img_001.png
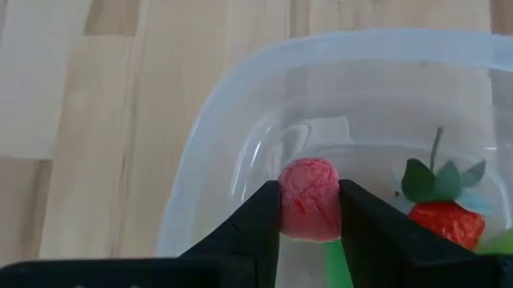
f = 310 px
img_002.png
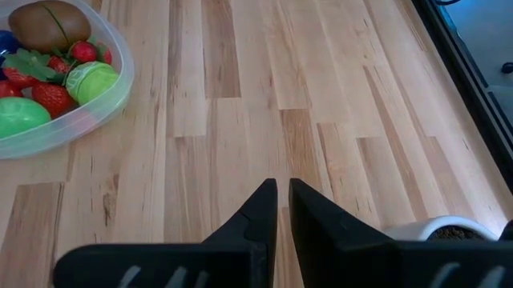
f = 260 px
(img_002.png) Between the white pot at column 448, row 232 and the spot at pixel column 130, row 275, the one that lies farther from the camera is the white pot at column 448, row 232.
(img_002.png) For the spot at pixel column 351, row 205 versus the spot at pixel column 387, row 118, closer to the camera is the spot at pixel column 351, row 205.
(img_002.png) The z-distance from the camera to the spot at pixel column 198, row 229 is 9.7 inches.
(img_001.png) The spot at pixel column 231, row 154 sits 6.2 inches from the camera.
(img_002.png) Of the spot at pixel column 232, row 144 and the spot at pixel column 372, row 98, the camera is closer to the spot at pixel column 232, row 144.
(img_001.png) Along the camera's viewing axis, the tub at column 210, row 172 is 6.2 inches out.
